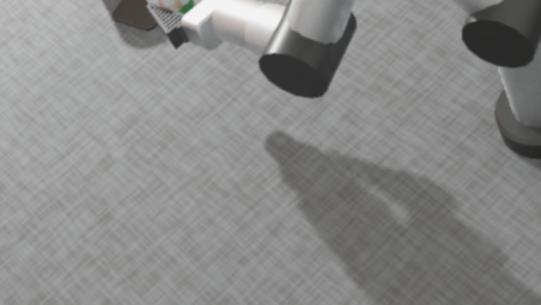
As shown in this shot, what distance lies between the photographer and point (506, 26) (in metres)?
1.22

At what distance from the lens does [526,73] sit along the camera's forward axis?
4.265 ft

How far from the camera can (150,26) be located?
1.70 metres

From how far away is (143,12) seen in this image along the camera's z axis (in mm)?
1720

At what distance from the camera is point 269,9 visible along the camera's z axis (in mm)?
1348

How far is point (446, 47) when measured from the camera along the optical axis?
1.52 m
